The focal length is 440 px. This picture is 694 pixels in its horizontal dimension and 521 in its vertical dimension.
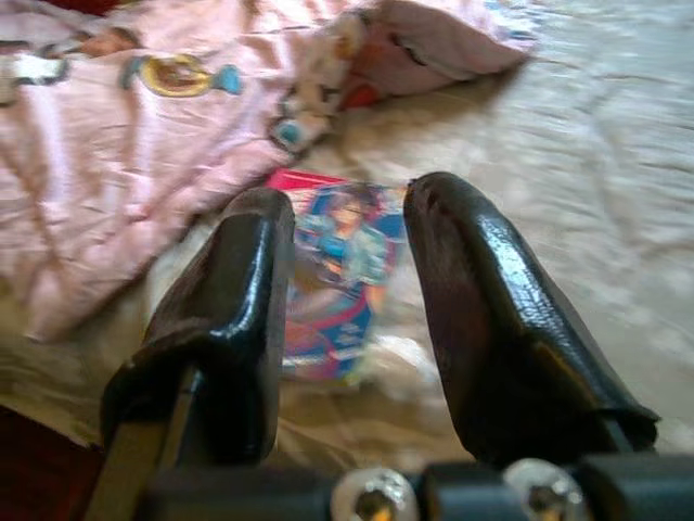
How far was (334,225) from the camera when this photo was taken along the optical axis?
1.282ft

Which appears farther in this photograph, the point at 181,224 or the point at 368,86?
the point at 368,86

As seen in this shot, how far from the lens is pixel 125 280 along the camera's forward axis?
0.345 meters

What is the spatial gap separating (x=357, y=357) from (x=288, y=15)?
58.2cm

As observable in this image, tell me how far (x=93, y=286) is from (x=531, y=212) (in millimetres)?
390

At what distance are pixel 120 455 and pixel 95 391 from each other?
37.8cm

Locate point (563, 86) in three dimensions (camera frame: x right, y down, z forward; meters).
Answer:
(0.294, -0.230, 0.582)

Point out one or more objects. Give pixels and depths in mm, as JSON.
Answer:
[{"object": "book", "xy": [326, 272], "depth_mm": 354}]

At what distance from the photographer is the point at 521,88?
22.75 inches

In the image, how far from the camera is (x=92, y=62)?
0.516 meters

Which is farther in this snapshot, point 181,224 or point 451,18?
point 451,18

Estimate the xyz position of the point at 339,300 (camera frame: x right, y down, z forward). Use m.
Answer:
(-0.004, 0.032, 0.335)

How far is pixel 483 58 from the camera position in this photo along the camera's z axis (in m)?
0.538

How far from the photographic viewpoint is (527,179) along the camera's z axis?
454mm

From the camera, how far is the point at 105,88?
48.0 centimetres

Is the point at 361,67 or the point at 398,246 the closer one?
the point at 398,246

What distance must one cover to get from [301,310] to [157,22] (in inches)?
21.98

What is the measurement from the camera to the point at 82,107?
17.83 inches
